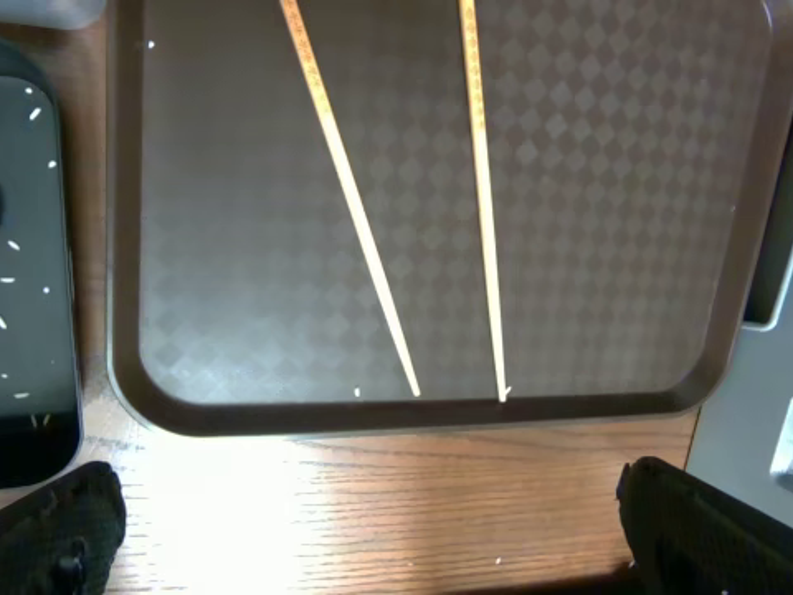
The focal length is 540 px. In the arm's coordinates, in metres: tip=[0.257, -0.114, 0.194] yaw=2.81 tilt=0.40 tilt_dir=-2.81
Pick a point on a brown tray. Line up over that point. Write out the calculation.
Brown tray: at (640, 88)
Going straight down, the gripper lands at: (244, 284)
Error right in the image ≈ 0.242 m
Error up in the image ≈ 0.112 m
Image right, in the arm's axes = (cos(yaw), sin(yaw)) = (cos(2.81), sin(2.81)) = (-0.946, 0.326)
Image up, in the arm's axes = (-sin(yaw), cos(yaw)) = (-0.326, -0.946)
Move = error right × image right + error up × image up = 0.242 × (-0.946, 0.326) + 0.112 × (-0.326, -0.946) = (-0.265, -0.027) m
Goal = tip + move = (0.257, -0.114) + (-0.265, -0.027) = (-0.008, -0.141) m
Distance to move = √((-0.265)² + (-0.027)²) = 0.266 m
Lined up to begin with (within 0.02 m)? 0.266 ≥ 0.02, so no
